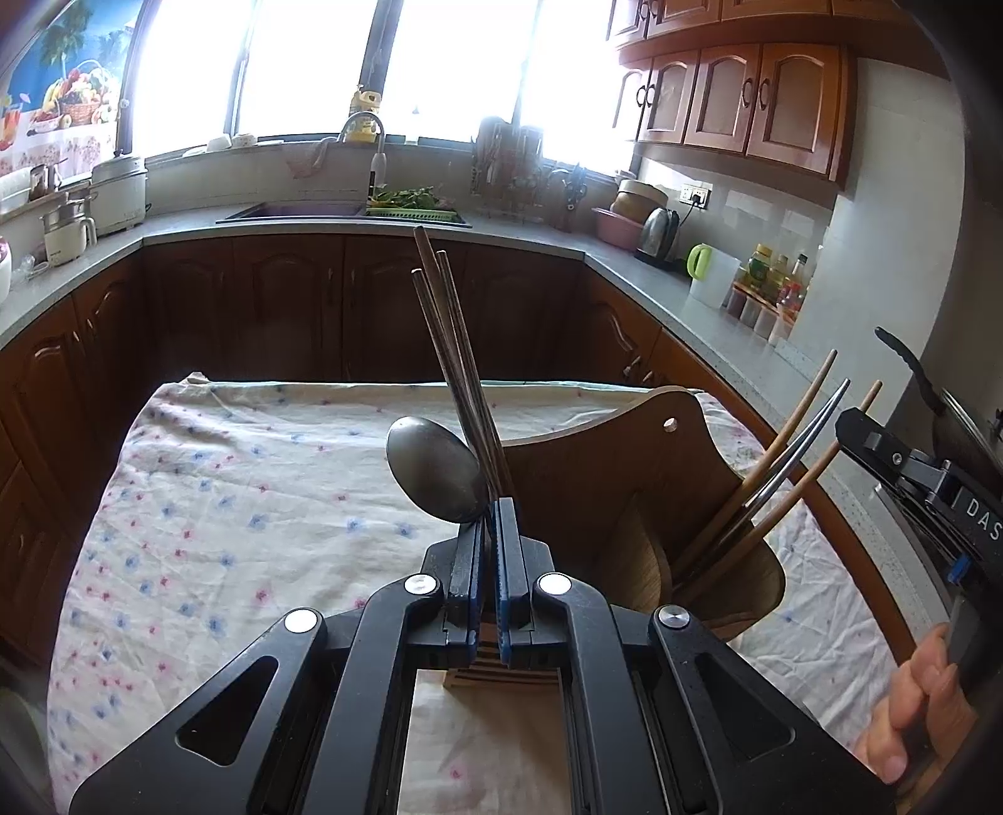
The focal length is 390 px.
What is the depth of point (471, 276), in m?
1.103
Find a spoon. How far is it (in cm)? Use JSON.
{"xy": [433, 465], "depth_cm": 10.2}
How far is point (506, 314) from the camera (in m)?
1.197
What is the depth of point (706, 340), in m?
0.646
